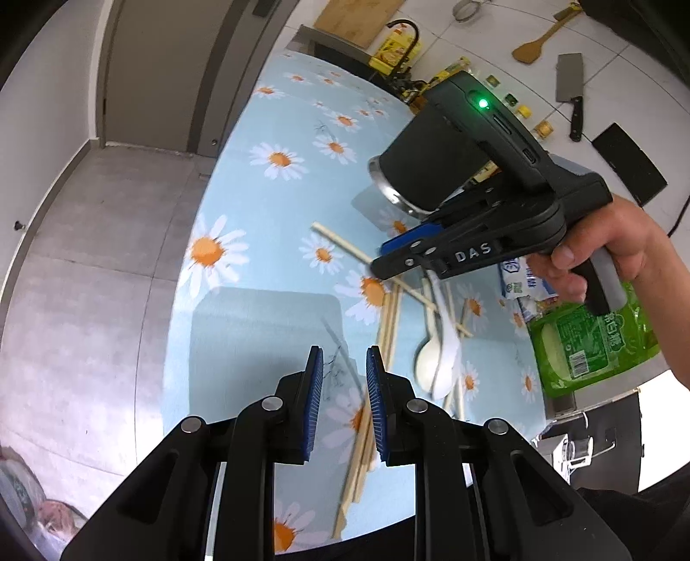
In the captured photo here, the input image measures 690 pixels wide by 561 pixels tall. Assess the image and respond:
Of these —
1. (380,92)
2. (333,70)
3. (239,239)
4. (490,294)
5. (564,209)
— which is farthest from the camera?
(380,92)

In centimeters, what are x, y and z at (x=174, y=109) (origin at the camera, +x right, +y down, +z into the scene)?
(-88.5, -92.1, 92.1)

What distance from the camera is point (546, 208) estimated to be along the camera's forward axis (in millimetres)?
101

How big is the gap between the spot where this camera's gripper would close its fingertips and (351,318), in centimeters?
6.7

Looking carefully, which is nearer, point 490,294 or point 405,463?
point 405,463

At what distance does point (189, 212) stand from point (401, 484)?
1314 mm

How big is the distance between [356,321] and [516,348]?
274 mm

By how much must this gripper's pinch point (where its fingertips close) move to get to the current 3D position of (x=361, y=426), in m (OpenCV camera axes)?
(0.010, 0.056, 0.029)

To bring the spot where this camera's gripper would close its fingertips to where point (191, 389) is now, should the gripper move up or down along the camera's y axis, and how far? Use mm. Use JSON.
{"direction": "down", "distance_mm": 19}

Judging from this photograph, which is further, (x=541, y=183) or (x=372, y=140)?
(x=372, y=140)

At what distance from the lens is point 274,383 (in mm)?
146

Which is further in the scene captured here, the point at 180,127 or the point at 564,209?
the point at 180,127

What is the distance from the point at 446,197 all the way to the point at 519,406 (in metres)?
0.285

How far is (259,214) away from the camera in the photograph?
19.7 centimetres

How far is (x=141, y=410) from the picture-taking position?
65.4 centimetres

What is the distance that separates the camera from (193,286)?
14.5 cm

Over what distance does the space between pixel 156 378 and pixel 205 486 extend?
97.7 centimetres

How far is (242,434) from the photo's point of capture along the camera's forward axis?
63 mm

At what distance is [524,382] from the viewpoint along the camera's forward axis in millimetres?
296

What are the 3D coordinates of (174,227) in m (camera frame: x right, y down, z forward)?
(-0.783, -0.277, 1.010)

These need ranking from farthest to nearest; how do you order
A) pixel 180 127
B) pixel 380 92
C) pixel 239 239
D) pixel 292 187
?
1. pixel 180 127
2. pixel 380 92
3. pixel 292 187
4. pixel 239 239

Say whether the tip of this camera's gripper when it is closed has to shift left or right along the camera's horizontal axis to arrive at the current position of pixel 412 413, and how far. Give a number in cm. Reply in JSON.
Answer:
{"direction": "right", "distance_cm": 2.1}

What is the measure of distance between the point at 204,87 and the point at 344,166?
47.63 inches

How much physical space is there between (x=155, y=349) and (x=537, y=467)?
3.503 feet

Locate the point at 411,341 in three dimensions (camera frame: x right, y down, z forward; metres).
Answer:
(0.055, 0.045, 0.218)

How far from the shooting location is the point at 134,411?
2.089 feet

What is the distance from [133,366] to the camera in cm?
70.4
